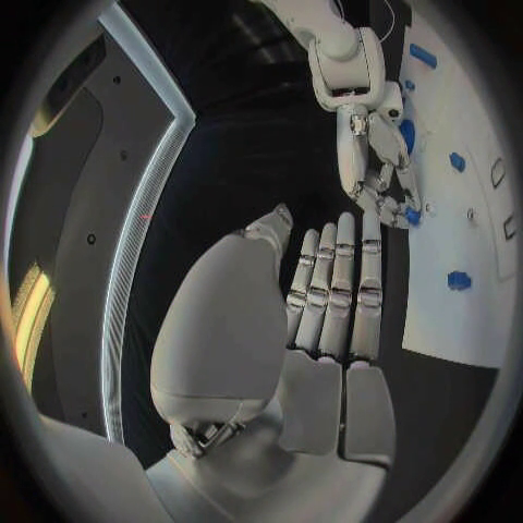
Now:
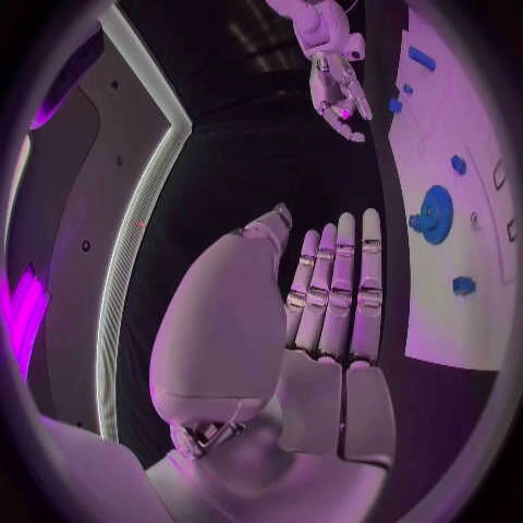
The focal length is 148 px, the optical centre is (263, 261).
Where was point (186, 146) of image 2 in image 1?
[190, 138]
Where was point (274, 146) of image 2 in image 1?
[278, 139]
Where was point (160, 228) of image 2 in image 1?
[165, 220]
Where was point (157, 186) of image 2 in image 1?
[161, 179]
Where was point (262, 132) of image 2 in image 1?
[266, 125]
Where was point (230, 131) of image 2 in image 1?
[234, 123]
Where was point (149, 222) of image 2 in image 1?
[154, 214]
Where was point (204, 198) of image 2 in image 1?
[208, 191]
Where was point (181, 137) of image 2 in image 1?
[185, 130]
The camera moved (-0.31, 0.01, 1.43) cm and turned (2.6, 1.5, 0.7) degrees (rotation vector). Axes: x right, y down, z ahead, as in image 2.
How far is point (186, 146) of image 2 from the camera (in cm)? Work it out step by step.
Same point in image 1: (190, 138)
Lens distortion: too large to triangulate
Depth by eye ≈ 123.7 cm
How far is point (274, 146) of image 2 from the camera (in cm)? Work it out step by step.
Same point in image 1: (278, 139)
Lens distortion: too large to triangulate
Depth by eye ≈ 83.6 cm
